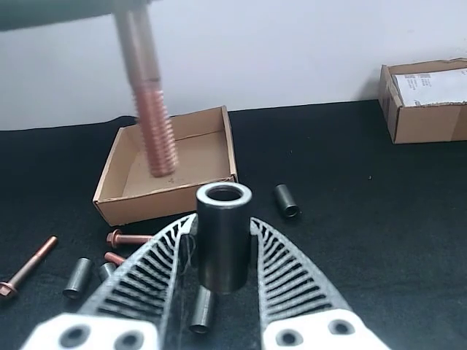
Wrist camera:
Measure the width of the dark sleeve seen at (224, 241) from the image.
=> approximately 20 millimetres
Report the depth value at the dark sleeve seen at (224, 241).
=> approximately 116 millimetres
